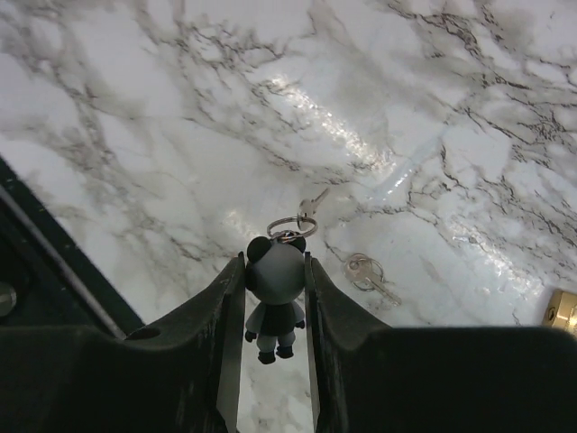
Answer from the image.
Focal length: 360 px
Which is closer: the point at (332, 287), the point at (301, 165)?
the point at (332, 287)
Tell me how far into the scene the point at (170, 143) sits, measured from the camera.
10.8 in
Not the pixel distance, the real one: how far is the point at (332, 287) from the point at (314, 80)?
7.2 in
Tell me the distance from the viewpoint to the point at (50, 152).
11.9 in
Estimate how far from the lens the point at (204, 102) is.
10.5 in
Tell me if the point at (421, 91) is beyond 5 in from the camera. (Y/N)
Y
